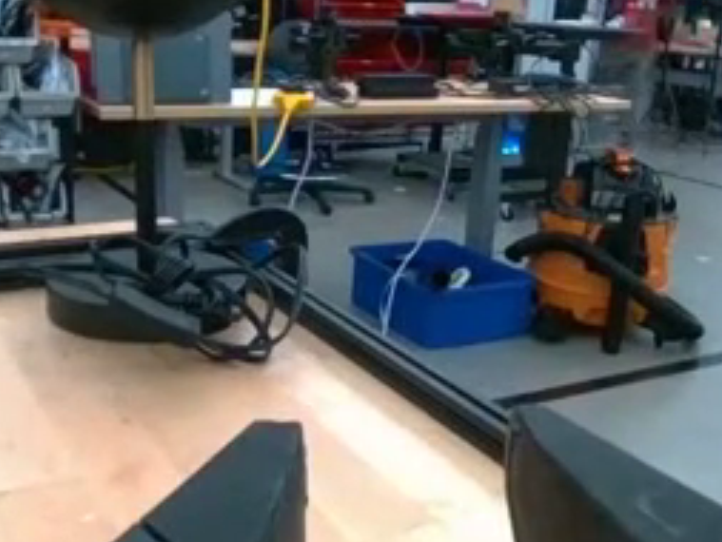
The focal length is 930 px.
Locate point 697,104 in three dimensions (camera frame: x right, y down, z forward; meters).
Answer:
(1.963, -0.974, 5.501)

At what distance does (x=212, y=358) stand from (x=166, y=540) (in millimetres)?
559

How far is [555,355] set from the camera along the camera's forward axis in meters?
2.880

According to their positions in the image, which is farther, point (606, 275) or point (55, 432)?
point (606, 275)

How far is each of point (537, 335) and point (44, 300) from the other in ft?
7.972

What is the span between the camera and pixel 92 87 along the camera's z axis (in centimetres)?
229.8

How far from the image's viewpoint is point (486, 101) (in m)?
2.813

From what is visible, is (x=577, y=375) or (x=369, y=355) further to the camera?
(x=577, y=375)

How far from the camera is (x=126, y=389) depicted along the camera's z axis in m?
0.565

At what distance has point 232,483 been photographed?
0.267 ft

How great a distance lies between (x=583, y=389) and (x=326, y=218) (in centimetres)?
169.1

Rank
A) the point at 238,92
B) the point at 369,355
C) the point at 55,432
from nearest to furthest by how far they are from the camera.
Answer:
the point at 55,432, the point at 369,355, the point at 238,92

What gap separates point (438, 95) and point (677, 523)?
278.3 cm

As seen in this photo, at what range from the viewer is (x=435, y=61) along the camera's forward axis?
3637 mm

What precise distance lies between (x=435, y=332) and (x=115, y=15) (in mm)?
2234

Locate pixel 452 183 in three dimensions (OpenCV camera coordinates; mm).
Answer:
(440, -423, 4545)

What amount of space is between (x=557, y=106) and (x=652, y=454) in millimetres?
1256

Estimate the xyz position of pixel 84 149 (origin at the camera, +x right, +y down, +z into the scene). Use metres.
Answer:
(-0.761, -0.332, 2.508)

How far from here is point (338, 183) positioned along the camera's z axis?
441.3cm

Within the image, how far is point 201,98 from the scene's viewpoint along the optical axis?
2.339 m

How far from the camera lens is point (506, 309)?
289.7 cm

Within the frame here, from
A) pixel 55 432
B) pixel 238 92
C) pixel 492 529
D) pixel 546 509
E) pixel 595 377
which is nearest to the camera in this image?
pixel 546 509

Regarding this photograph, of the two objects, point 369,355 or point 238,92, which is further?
point 238,92
